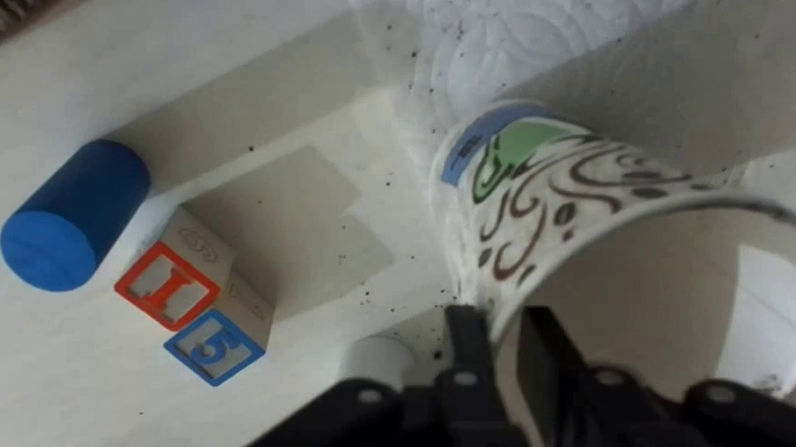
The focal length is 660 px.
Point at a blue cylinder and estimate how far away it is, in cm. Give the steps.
Location: (62, 230)
Edges: (45, 183), (109, 247)
Size in the image = sqrt((109 - 45)^2 + (247 - 183)^2) = 91 px
Real size ≈ 2.8 cm
Depth = focal length * real size / size in the image = 660 * 2.8 / 91 = 20.3 cm
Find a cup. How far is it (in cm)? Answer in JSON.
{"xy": [561, 243], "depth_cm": 14.4}
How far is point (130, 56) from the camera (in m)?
0.23
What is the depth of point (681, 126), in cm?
24.3
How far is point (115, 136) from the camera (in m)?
0.24
